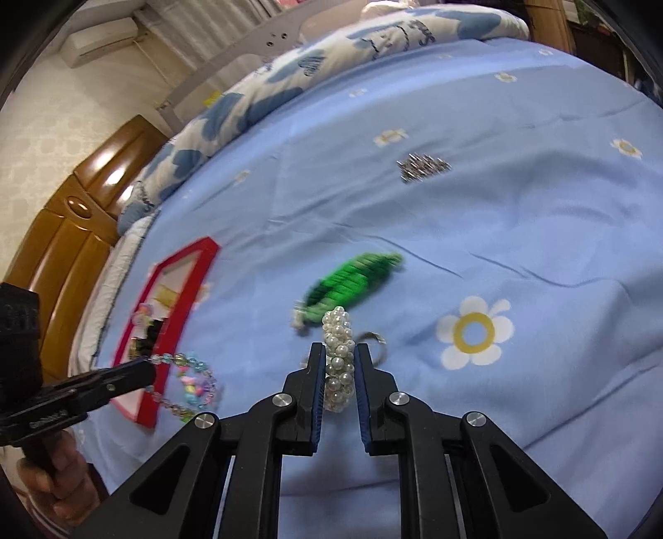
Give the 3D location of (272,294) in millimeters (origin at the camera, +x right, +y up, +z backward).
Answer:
(-61, -9, -237)

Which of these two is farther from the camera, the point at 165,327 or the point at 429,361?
the point at 165,327

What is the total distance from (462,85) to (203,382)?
0.59 m

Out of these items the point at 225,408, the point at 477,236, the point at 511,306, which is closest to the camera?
the point at 511,306

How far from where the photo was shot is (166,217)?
0.70 metres

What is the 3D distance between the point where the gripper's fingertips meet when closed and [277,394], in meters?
0.05

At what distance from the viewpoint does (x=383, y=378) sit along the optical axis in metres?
0.09

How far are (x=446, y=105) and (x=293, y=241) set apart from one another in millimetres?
314

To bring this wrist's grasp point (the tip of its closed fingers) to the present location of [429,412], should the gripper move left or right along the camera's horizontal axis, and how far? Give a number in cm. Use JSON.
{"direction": "right", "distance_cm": 2.8}

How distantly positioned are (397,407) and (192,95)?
1.97 metres

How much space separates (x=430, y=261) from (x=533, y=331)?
89mm

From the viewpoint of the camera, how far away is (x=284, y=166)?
40.0cm

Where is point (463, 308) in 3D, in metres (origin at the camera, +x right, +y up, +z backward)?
(0.077, -0.014, -0.142)

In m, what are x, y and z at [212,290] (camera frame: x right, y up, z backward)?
(-0.161, -0.007, -0.302)

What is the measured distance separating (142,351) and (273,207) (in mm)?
270

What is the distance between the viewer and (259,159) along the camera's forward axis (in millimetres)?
496

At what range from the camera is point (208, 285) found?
316 mm

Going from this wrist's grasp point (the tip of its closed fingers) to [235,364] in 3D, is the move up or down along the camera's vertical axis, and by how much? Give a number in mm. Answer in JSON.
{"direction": "down", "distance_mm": 36}

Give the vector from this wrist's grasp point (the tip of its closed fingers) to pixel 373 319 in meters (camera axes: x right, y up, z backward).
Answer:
(0.024, 0.013, -0.043)

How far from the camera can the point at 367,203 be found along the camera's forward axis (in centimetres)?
25.2

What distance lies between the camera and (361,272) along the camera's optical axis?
18.4 centimetres

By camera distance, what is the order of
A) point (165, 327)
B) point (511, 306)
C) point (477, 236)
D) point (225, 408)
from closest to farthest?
1. point (511, 306)
2. point (477, 236)
3. point (225, 408)
4. point (165, 327)

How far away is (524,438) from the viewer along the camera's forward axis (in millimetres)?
82

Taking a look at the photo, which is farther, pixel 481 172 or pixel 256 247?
pixel 256 247

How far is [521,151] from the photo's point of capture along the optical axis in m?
0.18

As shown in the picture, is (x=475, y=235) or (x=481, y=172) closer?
(x=475, y=235)

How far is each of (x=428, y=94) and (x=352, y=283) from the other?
0.40m
